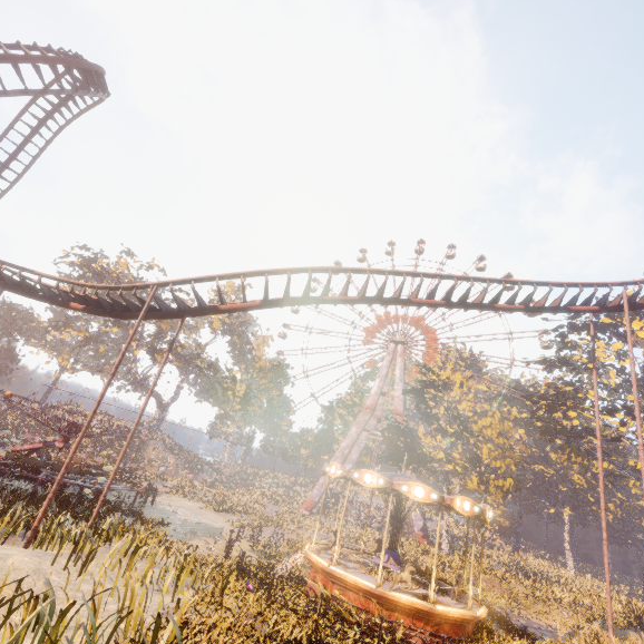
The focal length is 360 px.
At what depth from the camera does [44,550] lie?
10125mm

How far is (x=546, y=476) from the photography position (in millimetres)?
58622

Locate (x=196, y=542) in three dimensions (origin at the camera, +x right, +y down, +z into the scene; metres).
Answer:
(-6.30, 11.06, 17.85)

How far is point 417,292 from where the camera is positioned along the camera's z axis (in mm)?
17059

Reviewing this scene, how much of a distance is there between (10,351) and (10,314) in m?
7.07

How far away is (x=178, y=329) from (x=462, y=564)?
33001 millimetres

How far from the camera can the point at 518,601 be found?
28.1 m

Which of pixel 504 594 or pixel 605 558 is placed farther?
pixel 504 594

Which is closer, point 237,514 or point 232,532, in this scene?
point 232,532

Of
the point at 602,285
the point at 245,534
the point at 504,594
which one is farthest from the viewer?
the point at 504,594

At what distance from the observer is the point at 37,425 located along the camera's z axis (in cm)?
4801

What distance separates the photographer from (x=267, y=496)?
46.6 m

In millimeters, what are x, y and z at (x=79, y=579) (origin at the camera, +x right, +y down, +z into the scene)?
(-6019, 6413, 8757)

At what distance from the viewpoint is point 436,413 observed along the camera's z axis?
4164 centimetres

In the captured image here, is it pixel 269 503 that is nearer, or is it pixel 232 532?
pixel 232 532

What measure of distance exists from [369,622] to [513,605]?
22.8m

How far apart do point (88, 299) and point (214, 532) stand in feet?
49.4

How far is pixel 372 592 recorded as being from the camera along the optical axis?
12926 mm

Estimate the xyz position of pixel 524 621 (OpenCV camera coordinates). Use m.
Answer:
(13.18, 19.54, 23.88)

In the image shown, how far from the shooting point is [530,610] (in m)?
27.1

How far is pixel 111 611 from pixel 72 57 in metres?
24.8

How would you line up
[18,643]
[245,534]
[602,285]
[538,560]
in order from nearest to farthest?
[18,643] < [602,285] < [245,534] < [538,560]

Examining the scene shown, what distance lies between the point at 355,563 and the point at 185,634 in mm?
11592
